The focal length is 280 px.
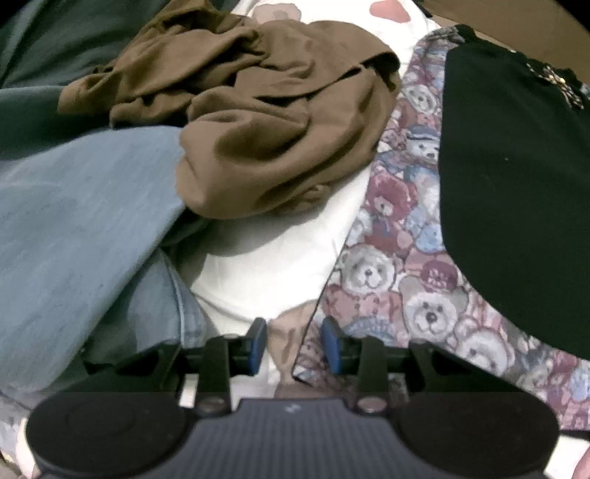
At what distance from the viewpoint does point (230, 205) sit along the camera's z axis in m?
0.152

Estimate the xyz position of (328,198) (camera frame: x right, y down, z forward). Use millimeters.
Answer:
(25, -42, 194)

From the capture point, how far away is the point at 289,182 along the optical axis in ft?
0.559

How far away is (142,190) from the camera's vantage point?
5.57 inches

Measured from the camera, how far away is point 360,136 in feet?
0.623

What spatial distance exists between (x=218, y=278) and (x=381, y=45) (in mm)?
248

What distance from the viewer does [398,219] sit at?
0.178 m

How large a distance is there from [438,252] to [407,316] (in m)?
0.049

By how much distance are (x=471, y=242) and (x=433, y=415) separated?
154mm

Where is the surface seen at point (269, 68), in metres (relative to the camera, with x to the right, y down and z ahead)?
(-0.020, -0.159, 0.190)

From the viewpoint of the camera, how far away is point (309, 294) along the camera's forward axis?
0.177m

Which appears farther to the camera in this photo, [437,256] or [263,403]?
[437,256]

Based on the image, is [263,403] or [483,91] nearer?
[263,403]

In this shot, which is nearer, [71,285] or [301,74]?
[71,285]

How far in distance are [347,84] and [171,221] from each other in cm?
16.5

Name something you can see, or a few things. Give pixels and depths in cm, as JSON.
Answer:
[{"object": "crumpled brown garment", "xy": [266, 122], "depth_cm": 15.3}, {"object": "white sheet", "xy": [266, 265], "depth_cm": 18.6}, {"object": "teddy-bear print garment", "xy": [387, 265], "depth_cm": 17.3}, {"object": "black garment", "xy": [516, 165], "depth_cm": 17.2}]

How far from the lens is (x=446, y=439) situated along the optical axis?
0.131 ft

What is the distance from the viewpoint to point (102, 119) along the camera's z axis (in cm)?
16.2
